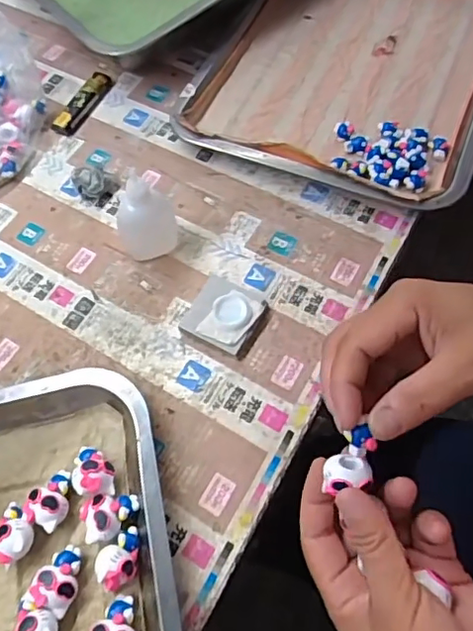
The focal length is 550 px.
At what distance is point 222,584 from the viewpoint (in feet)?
1.111

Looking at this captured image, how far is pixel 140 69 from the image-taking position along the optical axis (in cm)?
52.9

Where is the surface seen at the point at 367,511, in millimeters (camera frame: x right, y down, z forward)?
(66, 98, 292)

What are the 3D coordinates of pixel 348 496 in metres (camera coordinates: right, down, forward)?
(0.057, 0.092, 0.295)

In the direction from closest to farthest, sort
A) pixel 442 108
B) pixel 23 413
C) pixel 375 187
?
1. pixel 23 413
2. pixel 375 187
3. pixel 442 108

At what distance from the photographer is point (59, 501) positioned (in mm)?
343

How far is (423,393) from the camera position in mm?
286

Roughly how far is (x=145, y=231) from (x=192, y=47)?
0.810ft

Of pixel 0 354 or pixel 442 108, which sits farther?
pixel 442 108

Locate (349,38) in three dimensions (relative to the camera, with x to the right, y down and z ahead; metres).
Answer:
(0.112, -0.276, 0.535)

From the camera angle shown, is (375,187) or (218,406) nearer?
(218,406)

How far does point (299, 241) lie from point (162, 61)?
0.803ft

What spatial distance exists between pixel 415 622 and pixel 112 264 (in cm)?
31.0

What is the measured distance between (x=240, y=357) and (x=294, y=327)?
0.046m

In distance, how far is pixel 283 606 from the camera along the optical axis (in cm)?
67.5

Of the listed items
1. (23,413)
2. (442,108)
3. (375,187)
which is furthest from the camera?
(442,108)

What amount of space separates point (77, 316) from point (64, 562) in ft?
0.563

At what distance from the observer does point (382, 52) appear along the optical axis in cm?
52.3

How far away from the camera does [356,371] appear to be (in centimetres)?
29.2

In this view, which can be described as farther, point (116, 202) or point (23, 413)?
point (116, 202)

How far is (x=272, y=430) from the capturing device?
378mm

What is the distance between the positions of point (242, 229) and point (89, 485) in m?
0.229

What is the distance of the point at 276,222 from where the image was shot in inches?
17.89
